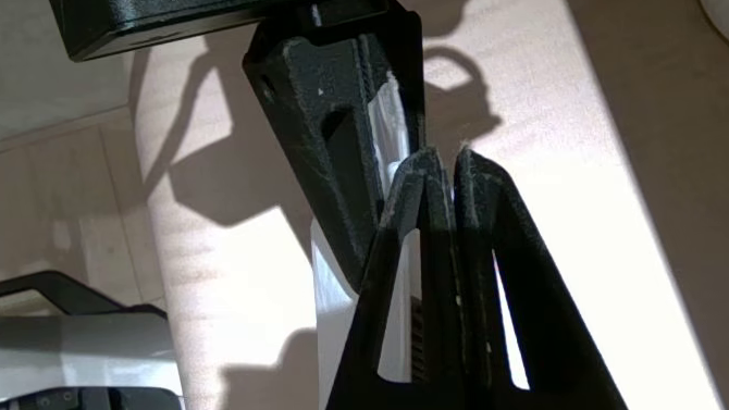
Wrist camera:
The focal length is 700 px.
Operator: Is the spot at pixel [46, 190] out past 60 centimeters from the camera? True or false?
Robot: true
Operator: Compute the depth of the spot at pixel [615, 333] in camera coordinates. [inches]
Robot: The depth is 11.3 inches.
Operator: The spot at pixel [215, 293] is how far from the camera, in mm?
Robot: About 292 millimeters from the camera.
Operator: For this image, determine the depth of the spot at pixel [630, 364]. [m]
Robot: Its depth is about 0.283 meters.
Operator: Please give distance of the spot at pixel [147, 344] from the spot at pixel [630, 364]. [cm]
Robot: ~64.3 centimeters
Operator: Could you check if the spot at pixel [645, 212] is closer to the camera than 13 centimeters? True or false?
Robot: false
